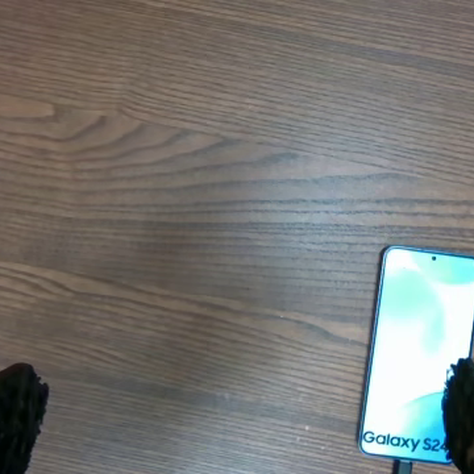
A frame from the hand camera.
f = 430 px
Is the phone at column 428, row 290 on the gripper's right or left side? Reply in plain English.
Pretty sure it's right.

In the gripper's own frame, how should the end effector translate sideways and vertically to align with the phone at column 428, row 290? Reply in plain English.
Move the gripper 13.4 centimeters right and 10.4 centimeters down.

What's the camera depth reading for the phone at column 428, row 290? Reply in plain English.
Roughly 31.9 centimeters from the viewpoint.

